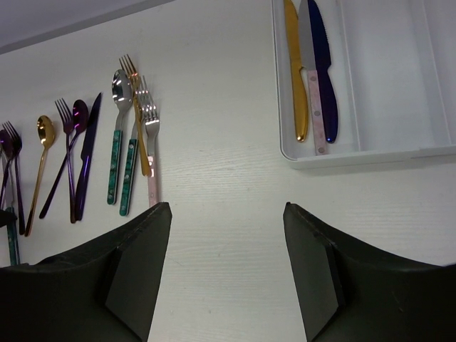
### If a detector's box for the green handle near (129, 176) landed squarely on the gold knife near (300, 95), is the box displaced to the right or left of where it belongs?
right

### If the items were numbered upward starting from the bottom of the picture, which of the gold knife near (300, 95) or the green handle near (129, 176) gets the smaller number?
the green handle

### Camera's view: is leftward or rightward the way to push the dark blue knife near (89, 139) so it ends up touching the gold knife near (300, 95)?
rightward

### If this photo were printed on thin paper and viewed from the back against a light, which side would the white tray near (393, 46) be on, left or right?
left

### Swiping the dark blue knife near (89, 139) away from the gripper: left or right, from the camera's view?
left

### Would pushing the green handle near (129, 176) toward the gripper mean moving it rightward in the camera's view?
yes

